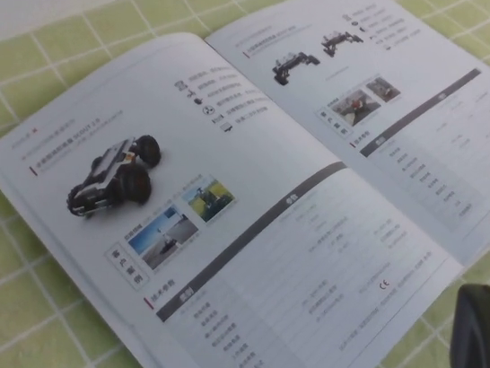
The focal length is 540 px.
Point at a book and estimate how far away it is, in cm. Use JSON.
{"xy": [262, 194], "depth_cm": 40.5}
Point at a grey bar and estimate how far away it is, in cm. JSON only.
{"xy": [174, 303], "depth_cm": 35.8}
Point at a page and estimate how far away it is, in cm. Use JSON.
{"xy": [252, 270], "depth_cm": 37.1}
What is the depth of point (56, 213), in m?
0.396
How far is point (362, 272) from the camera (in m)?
0.384
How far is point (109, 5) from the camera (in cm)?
56.0
